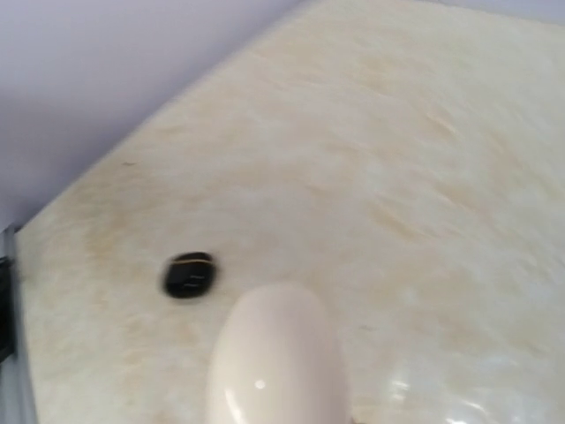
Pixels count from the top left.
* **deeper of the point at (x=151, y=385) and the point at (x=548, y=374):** The point at (x=151, y=385)
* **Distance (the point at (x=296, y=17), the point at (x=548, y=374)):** 690 millimetres
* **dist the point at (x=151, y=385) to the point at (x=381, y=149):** 303 millimetres
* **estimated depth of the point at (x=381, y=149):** 430 millimetres
